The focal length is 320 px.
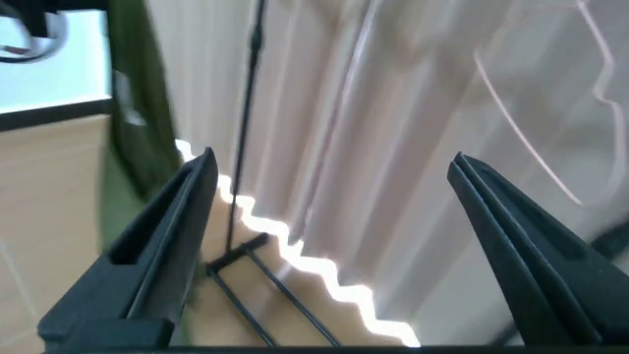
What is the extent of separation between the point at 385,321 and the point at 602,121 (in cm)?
80.9

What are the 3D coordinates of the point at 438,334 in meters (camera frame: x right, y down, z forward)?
(0.391, 0.500, 1.017)

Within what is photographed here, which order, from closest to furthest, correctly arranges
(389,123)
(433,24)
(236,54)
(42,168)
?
1. (433,24)
2. (389,123)
3. (236,54)
4. (42,168)

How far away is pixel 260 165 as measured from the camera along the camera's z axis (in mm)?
1184

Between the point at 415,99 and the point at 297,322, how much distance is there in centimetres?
74.7

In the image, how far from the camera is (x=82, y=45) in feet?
5.10

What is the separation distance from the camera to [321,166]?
3.345 ft

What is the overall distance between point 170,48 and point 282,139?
1.888 ft

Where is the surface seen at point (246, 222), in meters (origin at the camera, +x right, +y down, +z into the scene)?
(-0.279, 0.180, 1.286)

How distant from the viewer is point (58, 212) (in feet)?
3.71

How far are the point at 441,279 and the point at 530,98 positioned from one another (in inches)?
21.44

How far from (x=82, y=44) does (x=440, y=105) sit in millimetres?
1730

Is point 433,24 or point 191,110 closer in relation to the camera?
point 433,24

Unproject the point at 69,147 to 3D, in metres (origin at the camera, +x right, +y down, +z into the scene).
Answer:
(-1.086, -0.132, 1.388)

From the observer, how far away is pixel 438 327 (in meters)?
1.01

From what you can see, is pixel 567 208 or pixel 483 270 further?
pixel 483 270

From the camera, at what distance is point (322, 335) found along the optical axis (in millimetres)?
990

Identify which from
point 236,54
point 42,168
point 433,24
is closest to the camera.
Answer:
point 433,24

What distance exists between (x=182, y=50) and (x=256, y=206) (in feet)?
2.11

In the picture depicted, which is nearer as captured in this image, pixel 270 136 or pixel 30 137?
pixel 270 136

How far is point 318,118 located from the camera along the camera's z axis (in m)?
0.94

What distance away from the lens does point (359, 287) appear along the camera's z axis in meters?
1.13

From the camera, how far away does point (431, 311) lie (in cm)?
99.7
